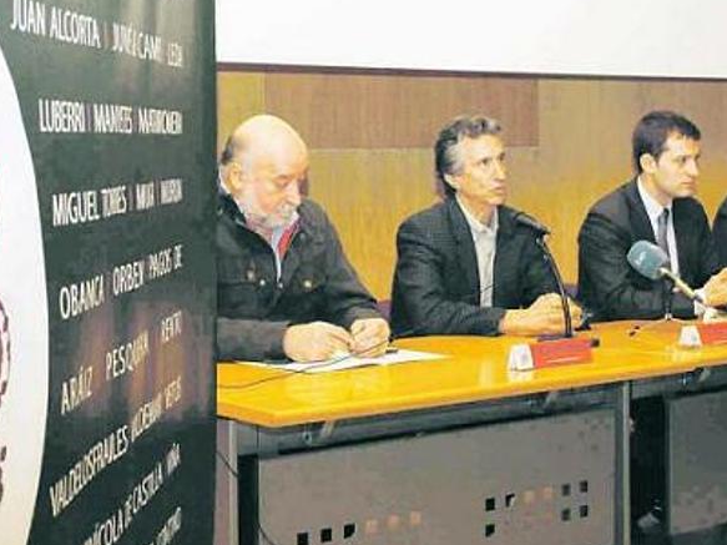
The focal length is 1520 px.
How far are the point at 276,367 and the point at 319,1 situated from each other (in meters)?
1.04

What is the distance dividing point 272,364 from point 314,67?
2.86ft

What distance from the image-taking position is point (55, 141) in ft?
4.08

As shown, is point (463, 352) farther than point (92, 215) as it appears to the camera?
Yes

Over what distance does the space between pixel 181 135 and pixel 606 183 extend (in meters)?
4.28

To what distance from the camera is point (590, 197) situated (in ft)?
19.5

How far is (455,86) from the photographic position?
544 centimetres

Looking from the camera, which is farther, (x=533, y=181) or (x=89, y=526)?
(x=533, y=181)

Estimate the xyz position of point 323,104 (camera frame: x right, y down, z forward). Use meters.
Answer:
(-0.14, -0.57, 5.16)

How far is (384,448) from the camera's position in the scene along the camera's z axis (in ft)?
11.6

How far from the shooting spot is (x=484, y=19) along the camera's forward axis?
15.1 feet

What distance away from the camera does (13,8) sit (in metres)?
1.13

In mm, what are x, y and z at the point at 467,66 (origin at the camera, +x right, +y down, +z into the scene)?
(310, -617, 4563)

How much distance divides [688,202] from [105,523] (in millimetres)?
4024

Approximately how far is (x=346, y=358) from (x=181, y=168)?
2.10 meters

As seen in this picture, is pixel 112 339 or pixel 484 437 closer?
pixel 112 339

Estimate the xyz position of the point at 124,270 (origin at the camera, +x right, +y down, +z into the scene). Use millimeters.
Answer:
(-236, -2, 1496)

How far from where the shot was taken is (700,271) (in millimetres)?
5177

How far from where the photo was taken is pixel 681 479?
4294 millimetres

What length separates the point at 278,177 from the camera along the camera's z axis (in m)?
4.05

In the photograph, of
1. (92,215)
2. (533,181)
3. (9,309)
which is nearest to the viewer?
(9,309)

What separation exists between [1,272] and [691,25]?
4390 mm

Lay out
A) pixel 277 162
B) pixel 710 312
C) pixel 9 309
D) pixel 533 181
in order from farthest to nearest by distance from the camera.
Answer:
pixel 533 181 → pixel 710 312 → pixel 277 162 → pixel 9 309
